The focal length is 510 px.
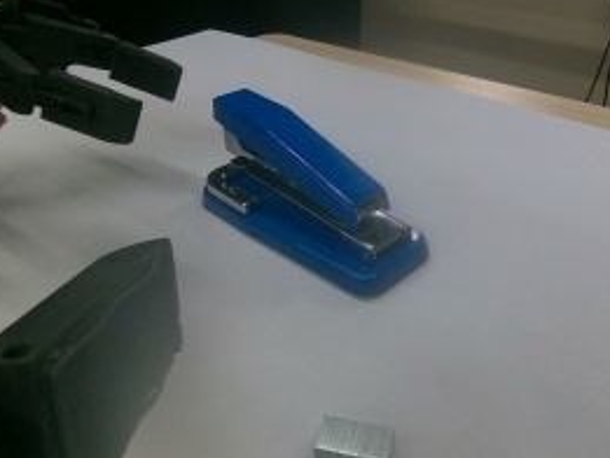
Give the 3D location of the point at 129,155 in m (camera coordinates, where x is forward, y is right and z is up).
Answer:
(0.364, -0.119, 0.051)

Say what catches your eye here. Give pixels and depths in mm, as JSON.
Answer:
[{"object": "stapler", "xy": [312, 190], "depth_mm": 242}, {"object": "block", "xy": [354, 442], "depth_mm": 162}]

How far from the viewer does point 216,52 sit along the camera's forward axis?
22.37 inches

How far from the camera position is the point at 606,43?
4.060 ft

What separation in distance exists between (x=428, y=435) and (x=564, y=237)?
140 millimetres

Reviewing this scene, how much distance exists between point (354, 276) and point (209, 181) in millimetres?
112

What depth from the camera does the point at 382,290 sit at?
227 millimetres

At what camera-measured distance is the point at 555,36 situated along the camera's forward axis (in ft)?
4.290

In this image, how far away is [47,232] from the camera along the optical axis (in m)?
0.290

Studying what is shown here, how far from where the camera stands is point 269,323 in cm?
21.8

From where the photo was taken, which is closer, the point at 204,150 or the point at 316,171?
the point at 316,171

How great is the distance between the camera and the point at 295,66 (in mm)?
512

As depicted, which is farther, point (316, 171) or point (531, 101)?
point (531, 101)

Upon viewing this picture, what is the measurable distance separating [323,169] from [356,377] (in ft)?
0.322

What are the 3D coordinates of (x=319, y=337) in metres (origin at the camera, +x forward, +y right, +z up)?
(0.209, 0.006, -0.044)

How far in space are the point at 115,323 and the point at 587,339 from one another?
187 mm

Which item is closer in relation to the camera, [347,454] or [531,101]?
[347,454]

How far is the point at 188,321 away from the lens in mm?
224
